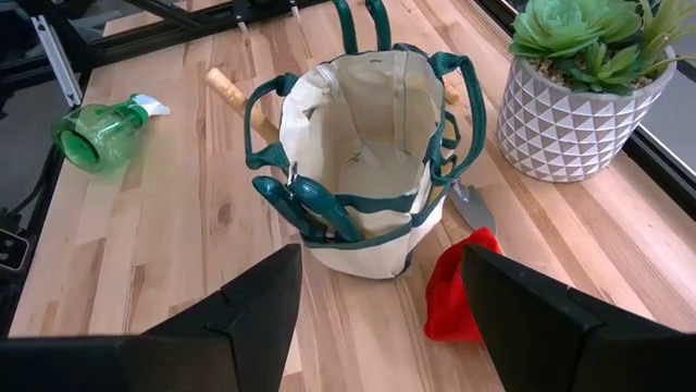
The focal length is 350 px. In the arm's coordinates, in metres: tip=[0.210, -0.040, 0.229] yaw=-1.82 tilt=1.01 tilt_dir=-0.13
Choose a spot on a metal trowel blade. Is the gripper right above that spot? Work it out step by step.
Metal trowel blade: at (464, 196)
Where the gripper would land: (417, 383)
Gap right in the picture ≈ 0.071 m
Gap up in the picture ≈ 0.185 m
Picture right, in the arm's axes = (cos(yaw), sin(yaw)) = (cos(-1.82), sin(-1.82)) = (-0.247, -0.969)
Picture up, in the arm's axes = (-sin(yaw), cos(yaw)) = (0.969, -0.247)
Move = gap right × picture right + gap up × picture up = 0.071 × (-0.247, -0.969) + 0.185 × (0.969, -0.247) = (0.162, -0.114) m
Target = tip + move = (0.210, -0.040) + (0.162, -0.114) = (0.372, -0.154) m
Length of the move = √(0.162² + (-0.114)²) = 0.198 m
Lined up (within 0.02 m)? 0.198 ≥ 0.02, so no
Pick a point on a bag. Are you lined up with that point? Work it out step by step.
Bag: at (371, 136)
Where the gripper would land: (417, 383)
Gap right in the picture ≈ -0.030 m
Gap up in the picture ≈ 0.271 m
Picture right, in the arm's axes = (cos(yaw), sin(yaw)) = (cos(-1.82), sin(-1.82)) = (-0.247, -0.969)
Picture up, in the arm's axes = (-sin(yaw), cos(yaw)) = (0.969, -0.247)
Move = gap right × picture right + gap up × picture up = -0.030 × (-0.247, -0.969) + 0.271 × (0.969, -0.247) = (0.270, -0.038) m
Target = tip + move = (0.210, -0.040) + (0.270, -0.038) = (0.480, -0.078) m
Length of the move = √(0.270² + (-0.038)²) = 0.273 m
Lined up (within 0.02 m)? 0.273 ≥ 0.02, so no
